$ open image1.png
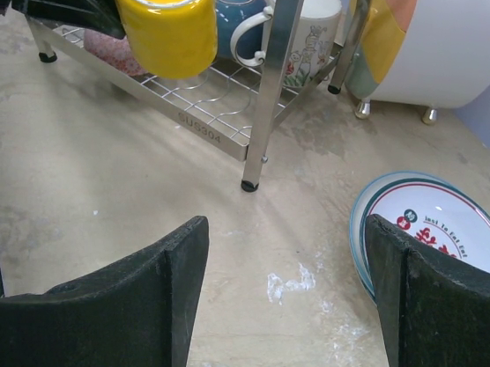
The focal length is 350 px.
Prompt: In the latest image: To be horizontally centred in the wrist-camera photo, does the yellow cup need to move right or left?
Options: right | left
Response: right

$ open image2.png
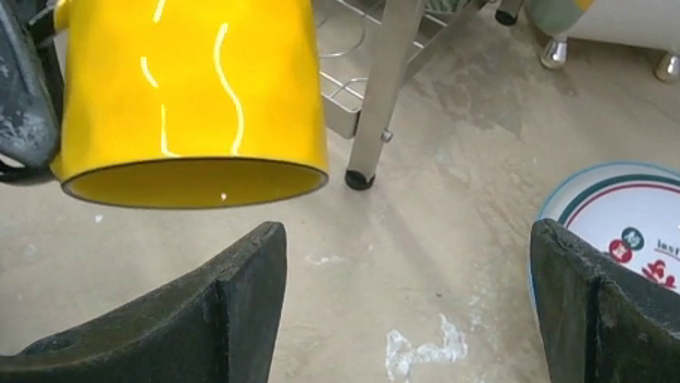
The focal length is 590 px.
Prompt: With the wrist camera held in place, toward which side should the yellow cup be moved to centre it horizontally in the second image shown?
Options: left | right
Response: right

